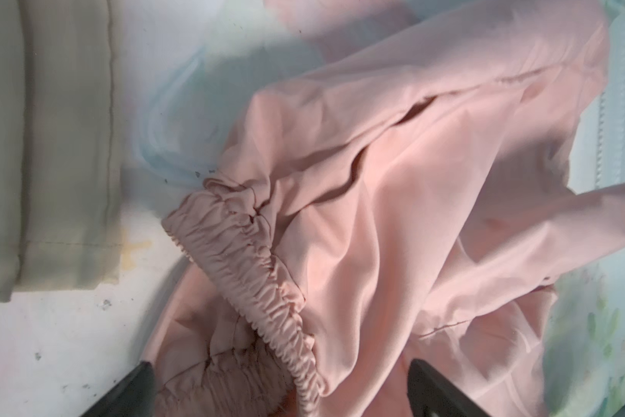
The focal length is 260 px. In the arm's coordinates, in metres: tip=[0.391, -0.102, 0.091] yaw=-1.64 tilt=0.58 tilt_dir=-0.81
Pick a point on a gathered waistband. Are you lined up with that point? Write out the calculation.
Gathered waistband: pixel (264, 290)
Going straight down, the gripper lands at: (256, 339)
Gap right in the image ≈ 0.005 m
Gap up in the image ≈ 0.019 m
Image right, in the arm's axes = (cos(yaw), sin(yaw)) = (cos(-1.64), sin(-1.64)) = (-0.069, -0.998)
Image up, in the arm's axes = (-sin(yaw), cos(yaw)) = (0.998, -0.069)
Move = gap right * image right + gap up * image up = 0.005 * (-0.069, -0.998) + 0.019 * (0.998, -0.069) = (0.019, -0.006) m
New position = tip + move = (0.391, -0.102) + (0.019, -0.006) = (0.410, -0.108) m
Length of the move = sqrt(0.019^2 + (-0.006)^2) = 0.01992 m
Lined up (within 0.02 m)? 0.01992 < 0.02, so yes
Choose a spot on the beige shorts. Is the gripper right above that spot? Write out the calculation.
Beige shorts: pixel (13, 131)
Going straight down, the gripper lands at: (256, 339)
Gap right in the image ≈ -0.098 m
Gap up in the image ≈ 0.088 m
Image right, in the arm's axes = (cos(yaw), sin(yaw)) = (cos(-1.64), sin(-1.64)) = (-0.069, -0.998)
Image up, in the arm's axes = (-sin(yaw), cos(yaw)) = (0.998, -0.069)
Move = gap right * image right + gap up * image up = -0.098 * (-0.069, -0.998) + 0.088 * (0.998, -0.069) = (0.095, 0.092) m
New position = tip + move = (0.391, -0.102) + (0.095, 0.092) = (0.486, -0.010) m
Length of the move = sqrt(0.095^2 + 0.092^2) = 0.132 m
Lined up (within 0.02 m)? 0.132 >= 0.02, so no
